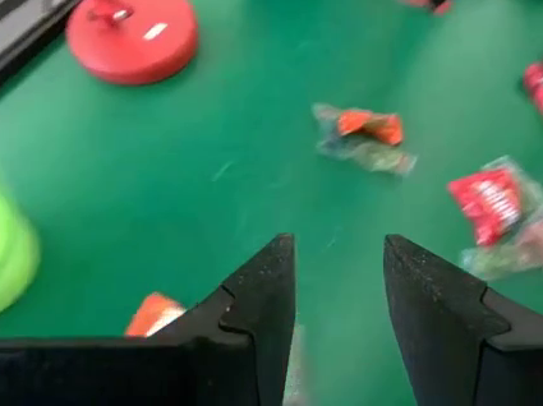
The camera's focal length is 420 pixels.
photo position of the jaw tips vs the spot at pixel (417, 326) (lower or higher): higher
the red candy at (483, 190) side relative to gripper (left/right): right
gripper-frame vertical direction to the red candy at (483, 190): down
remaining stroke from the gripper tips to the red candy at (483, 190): 326 millimeters
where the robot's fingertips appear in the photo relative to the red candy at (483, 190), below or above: below
